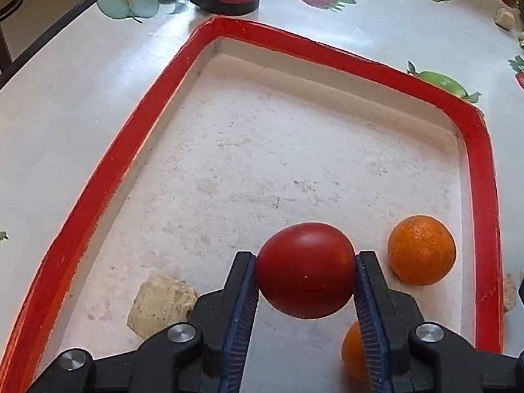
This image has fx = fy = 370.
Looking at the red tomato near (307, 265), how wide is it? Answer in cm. 3.1
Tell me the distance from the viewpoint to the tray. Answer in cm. 22.3
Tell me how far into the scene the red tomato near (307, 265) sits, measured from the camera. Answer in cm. 10.8
